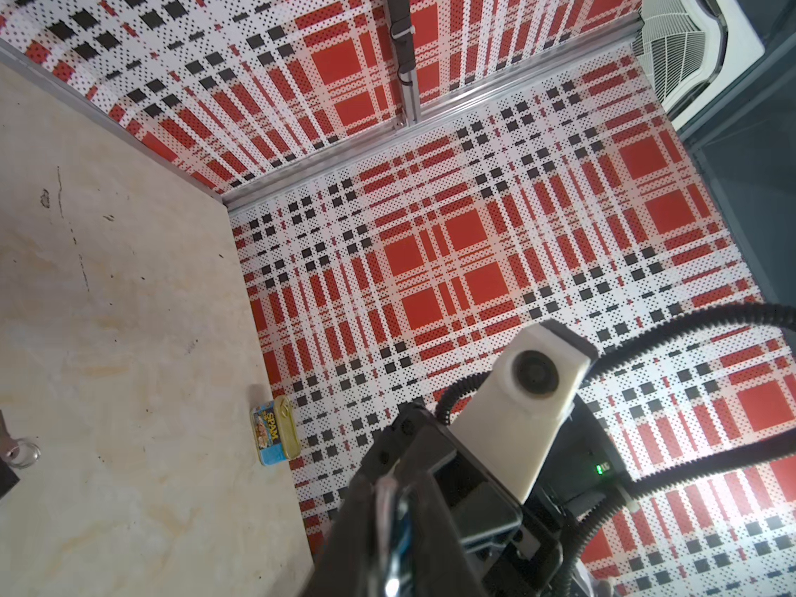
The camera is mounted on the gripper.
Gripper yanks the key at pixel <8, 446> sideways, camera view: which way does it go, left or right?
Right.
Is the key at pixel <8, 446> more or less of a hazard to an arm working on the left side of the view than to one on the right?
More.
